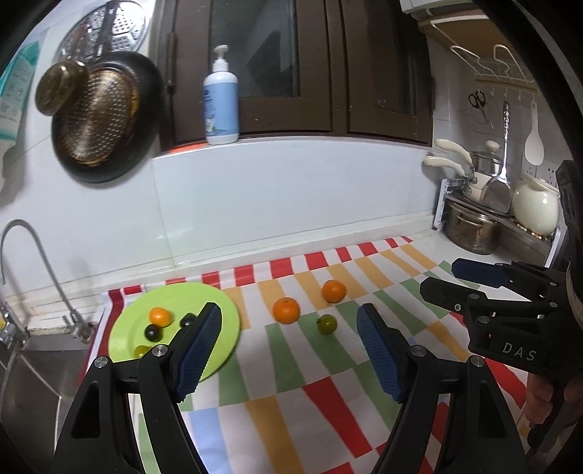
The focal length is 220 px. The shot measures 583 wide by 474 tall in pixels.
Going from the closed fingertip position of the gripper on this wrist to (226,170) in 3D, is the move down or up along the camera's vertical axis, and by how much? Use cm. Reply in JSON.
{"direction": "up", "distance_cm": 16.5}

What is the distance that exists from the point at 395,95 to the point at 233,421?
756 mm

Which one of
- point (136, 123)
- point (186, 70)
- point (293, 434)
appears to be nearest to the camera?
point (293, 434)

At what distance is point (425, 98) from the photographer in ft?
1.592

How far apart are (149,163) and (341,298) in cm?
38.5

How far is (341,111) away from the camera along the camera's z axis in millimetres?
435

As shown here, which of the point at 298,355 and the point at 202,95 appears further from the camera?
the point at 202,95

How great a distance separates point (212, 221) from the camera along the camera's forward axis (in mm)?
383

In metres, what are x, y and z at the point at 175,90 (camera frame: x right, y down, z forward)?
(-0.213, -0.294, 0.303)

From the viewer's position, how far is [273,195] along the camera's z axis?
1.326ft

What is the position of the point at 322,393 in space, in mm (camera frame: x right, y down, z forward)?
(38, 168, 217)

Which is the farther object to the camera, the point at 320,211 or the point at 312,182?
the point at 320,211

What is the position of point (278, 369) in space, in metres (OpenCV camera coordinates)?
(-0.013, 0.152, 0.251)

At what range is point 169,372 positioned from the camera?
0.064m

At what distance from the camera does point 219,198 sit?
0.370 m

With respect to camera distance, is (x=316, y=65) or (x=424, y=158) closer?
(x=316, y=65)

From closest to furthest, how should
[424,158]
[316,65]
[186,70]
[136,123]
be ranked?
1. [136,123]
2. [186,70]
3. [316,65]
4. [424,158]

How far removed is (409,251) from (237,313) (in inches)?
16.42

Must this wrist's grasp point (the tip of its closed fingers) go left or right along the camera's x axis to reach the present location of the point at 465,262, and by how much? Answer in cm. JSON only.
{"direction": "right", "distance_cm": 15.3}

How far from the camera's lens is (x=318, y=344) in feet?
0.932

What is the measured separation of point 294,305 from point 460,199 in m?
0.544

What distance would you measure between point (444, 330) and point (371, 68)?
601 millimetres

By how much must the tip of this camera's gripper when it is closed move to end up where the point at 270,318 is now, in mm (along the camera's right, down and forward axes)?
(-27, 75, 201)

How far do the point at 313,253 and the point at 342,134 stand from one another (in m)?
0.284

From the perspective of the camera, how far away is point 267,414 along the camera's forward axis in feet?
0.637

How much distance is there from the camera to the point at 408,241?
0.524 meters

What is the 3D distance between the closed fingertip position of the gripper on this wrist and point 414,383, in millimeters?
87
